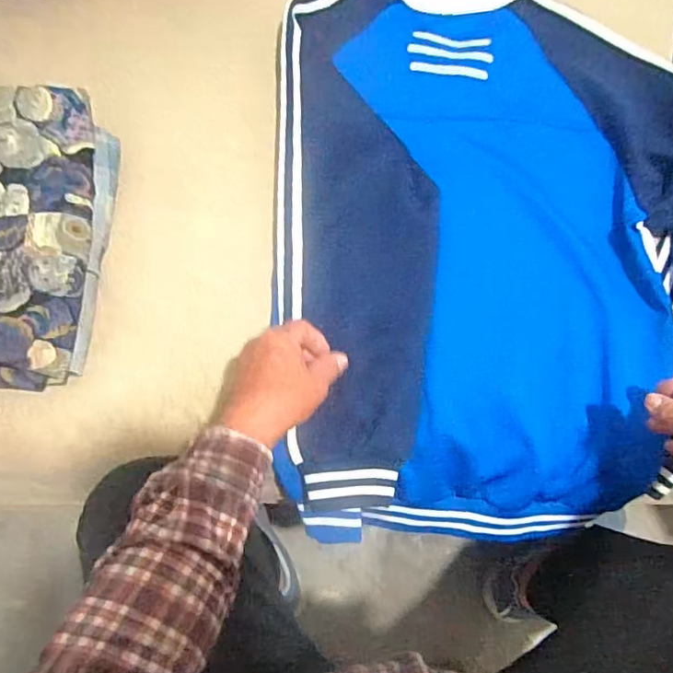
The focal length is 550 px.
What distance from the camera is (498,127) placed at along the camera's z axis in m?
0.694

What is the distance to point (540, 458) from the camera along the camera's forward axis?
57.5 cm

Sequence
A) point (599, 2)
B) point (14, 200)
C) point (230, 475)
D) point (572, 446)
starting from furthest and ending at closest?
1. point (599, 2)
2. point (14, 200)
3. point (572, 446)
4. point (230, 475)

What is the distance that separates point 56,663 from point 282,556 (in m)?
0.495

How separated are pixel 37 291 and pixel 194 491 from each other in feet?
1.064

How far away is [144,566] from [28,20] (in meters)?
0.729

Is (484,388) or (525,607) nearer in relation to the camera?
(484,388)

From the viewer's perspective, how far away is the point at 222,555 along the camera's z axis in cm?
39.2

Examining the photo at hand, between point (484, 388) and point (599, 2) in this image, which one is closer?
point (484, 388)

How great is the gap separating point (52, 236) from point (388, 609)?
688mm

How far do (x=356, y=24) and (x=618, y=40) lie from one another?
1.068 ft

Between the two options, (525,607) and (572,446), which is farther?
(525,607)

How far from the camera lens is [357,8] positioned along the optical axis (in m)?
0.754

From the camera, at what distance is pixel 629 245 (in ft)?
2.026

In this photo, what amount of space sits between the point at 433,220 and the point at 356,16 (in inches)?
11.96

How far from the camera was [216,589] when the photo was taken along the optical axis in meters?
0.392

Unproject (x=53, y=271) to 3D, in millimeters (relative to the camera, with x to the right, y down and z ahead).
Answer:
(-285, -60, 612)

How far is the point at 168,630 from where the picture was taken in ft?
1.154

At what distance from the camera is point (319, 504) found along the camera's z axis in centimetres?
57.6

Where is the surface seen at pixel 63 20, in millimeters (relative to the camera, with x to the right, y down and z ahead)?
(-351, -406, 831)

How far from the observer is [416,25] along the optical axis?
748 mm

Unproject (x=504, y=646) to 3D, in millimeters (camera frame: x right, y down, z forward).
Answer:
(249, 460, 736)

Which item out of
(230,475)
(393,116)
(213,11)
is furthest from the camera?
(213,11)
